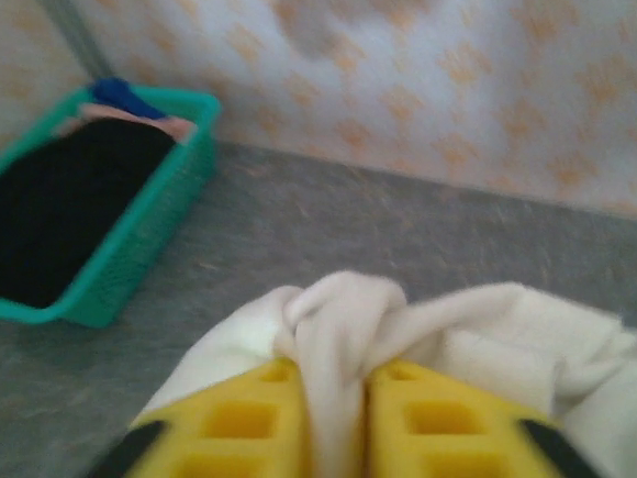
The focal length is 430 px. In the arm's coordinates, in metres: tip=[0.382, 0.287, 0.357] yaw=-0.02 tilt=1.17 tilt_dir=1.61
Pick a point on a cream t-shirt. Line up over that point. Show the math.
Cream t-shirt: at (347, 335)
Spot straight below the gripper: (342, 372)
Offset right in the picture ≈ 0.003 m
Offset up in the picture ≈ 0.002 m
Picture right, in the arm's axes = (cos(yaw), sin(yaw)) = (cos(-0.02), sin(-0.02)) = (1.000, -0.020)
Picture up, in the arm's axes = (-sin(yaw), cos(yaw)) = (0.020, 1.000)
Move = offset right × picture right + offset up × picture up = 0.003 × (1.000, -0.020) + 0.002 × (0.020, 1.000) = (0.003, 0.002) m
Goal = tip + move = (0.382, 0.287) + (0.003, 0.002) = (0.385, 0.289) m
Length of the move = √(0.003² + 0.002²) = 0.004 m
Lined up before moving (within 0.02 m)? 0.004 < 0.02, so yes
